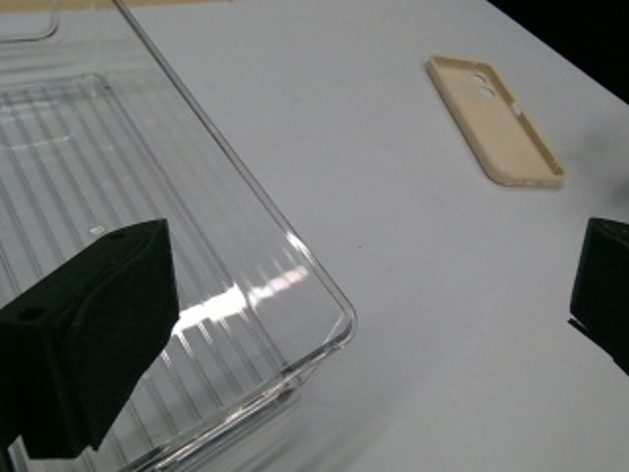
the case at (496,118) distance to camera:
39.8 centimetres
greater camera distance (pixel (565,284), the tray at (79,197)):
Pixel (565,284)
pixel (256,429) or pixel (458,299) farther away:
Pixel (458,299)
